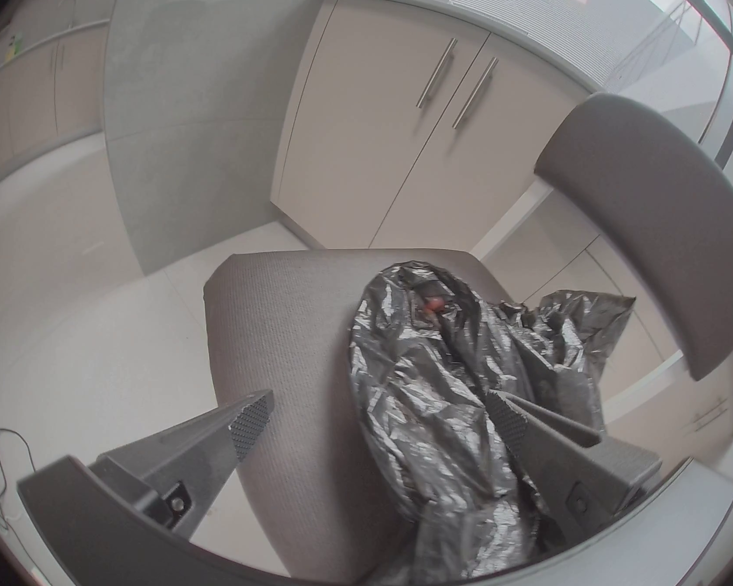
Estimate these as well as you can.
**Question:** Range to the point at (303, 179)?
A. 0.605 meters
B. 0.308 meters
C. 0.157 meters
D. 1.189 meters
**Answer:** A

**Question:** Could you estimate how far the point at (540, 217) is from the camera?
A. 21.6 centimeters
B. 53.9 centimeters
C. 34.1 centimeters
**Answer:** C

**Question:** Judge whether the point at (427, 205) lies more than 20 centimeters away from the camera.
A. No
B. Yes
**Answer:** B

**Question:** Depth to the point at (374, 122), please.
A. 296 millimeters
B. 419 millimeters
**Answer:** B

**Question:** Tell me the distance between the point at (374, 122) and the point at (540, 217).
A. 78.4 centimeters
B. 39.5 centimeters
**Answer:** B

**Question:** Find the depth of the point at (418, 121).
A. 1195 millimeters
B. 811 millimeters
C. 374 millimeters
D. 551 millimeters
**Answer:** C

